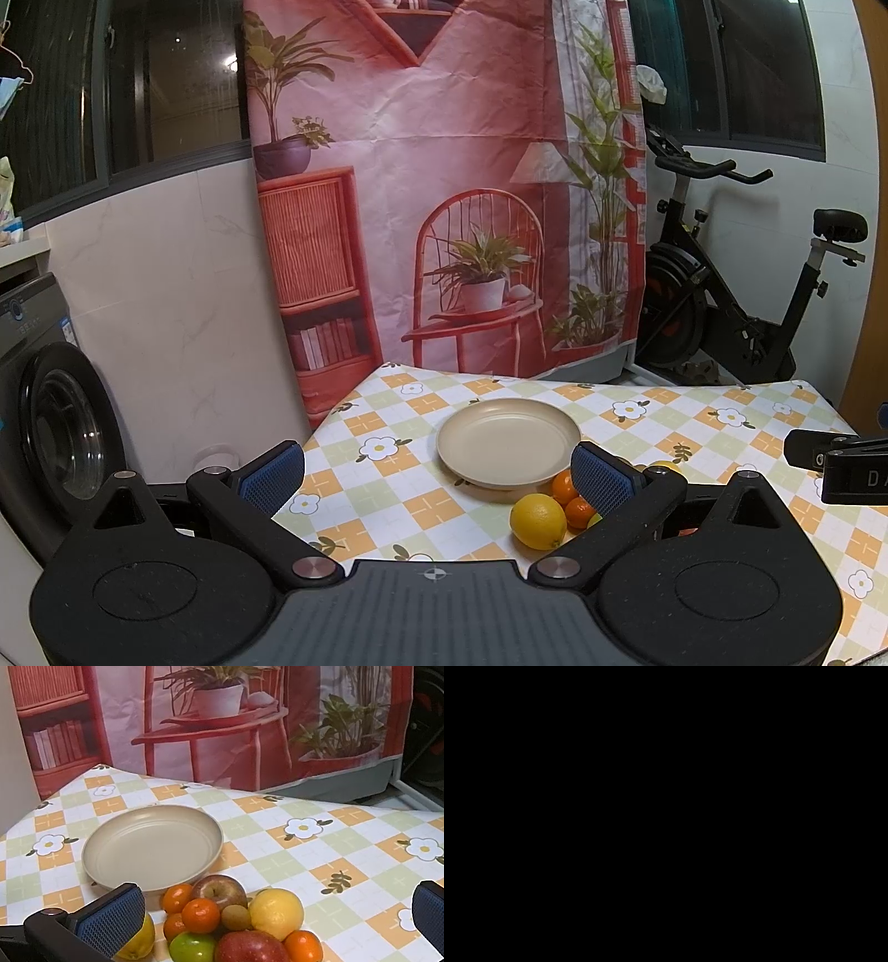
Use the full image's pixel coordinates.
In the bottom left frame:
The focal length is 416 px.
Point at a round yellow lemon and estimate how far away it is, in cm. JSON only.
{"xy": [277, 914], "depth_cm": 39.9}
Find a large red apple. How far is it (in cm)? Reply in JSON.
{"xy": [251, 959], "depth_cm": 34.6}
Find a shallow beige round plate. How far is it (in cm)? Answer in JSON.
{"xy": [153, 848], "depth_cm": 56.6}
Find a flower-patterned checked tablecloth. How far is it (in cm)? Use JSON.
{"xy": [408, 872], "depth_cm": 51.8}
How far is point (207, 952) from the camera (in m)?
0.37
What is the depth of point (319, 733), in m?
1.32
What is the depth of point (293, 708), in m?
1.23
